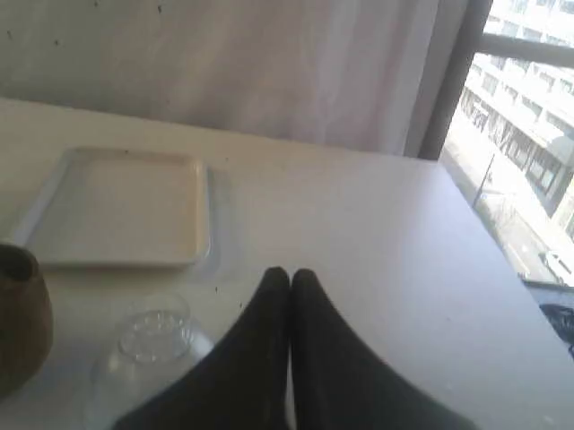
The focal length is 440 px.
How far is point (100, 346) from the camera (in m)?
0.33
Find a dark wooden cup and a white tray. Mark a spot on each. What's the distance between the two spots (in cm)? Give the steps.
Dark wooden cup: at (19, 313), depth: about 26.9 cm
White tray: at (122, 206), depth: about 50.2 cm
Difference across the image: about 6.3 cm
Depth difference = 50.2 - 26.9 = 23.3 cm
Distance = sqrt(difference across the image^2 + depth difference^2) = sqrt(6.3^2 + 23.3^2) = 24.1 cm
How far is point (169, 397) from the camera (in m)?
0.06
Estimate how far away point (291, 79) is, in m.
0.74
